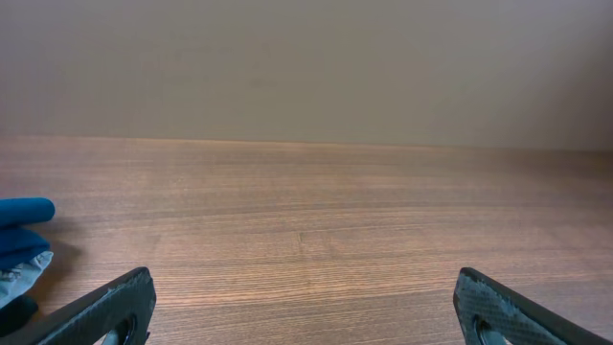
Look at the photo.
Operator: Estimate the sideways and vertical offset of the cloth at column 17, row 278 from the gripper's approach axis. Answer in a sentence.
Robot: Aligning the claw with the cloth at column 17, row 278 in the tool frame takes 24.9 cm left and 12.5 cm down.
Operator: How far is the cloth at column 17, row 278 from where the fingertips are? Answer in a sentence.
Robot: Distance from the claw tips to the cloth at column 17, row 278 is estimated at 30.6 cm.
